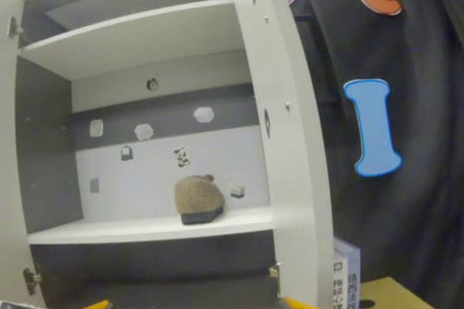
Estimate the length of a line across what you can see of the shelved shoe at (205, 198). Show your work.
Actual size ~ 9.5 cm
Opposite edges: (175, 201), (225, 197)
Apparent size = sqrt((225 - 175)**2 + (201 - 197)**2) = 50 px
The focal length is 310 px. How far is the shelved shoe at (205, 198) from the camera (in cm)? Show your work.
Depth = focal length * actual size / apparent size = 310 * 9.5 / 50 = 58.9 cm
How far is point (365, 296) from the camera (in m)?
0.738
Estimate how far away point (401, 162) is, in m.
0.773
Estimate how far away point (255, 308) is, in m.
0.518
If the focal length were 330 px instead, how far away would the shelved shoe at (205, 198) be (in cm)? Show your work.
Depth = focal length * actual size / apparent size = 330 * 9.5 / 50 = 62.7 cm
